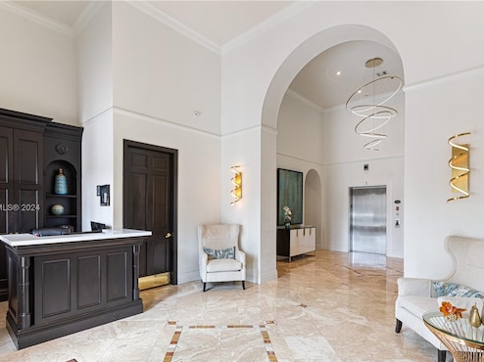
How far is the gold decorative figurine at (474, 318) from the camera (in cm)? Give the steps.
Endpoints: (472, 306), (477, 328)
Real size ~ 16.6 cm
Apparent size = sqrt((477 - 472)**2 + (328 - 306)**2) = 23 px
Focal length ~ 270 px
Depth = focal length * real size / apparent size = 270 * 16.6 / 23 = 194.9 cm
